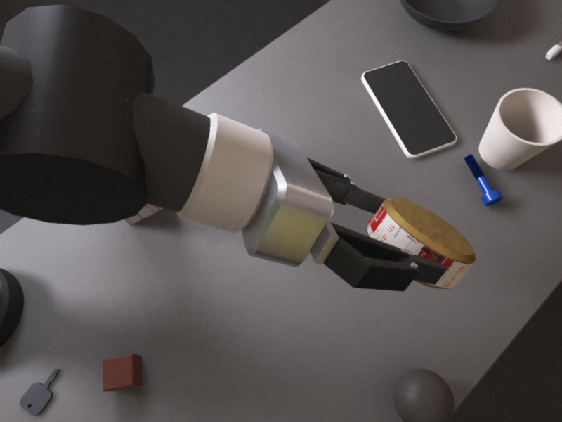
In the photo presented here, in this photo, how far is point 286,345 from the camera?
44.5 cm

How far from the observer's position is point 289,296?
0.467 metres

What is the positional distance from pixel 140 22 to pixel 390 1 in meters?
1.182

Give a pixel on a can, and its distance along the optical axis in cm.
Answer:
[423, 238], 29.6 cm

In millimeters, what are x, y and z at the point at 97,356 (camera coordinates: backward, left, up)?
(-445, 204, -161)

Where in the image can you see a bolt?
[483,183]

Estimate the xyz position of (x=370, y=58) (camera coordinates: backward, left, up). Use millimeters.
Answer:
(-608, -136, 230)

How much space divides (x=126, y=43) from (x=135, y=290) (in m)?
0.323

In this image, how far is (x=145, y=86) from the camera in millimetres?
234

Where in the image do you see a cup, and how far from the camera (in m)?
(525, 122), 0.516 m

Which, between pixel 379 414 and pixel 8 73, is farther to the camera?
pixel 379 414

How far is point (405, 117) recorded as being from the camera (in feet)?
1.816

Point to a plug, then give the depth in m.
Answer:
(554, 51), 0.589 m

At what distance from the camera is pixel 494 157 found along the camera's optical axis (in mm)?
511

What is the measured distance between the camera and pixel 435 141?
538 mm

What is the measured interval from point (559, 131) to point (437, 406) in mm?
343

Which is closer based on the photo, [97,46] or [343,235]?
[97,46]

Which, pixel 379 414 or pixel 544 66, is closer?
pixel 379 414

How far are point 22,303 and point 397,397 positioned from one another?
1.394 ft

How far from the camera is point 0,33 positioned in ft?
4.972

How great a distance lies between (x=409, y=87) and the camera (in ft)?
1.884
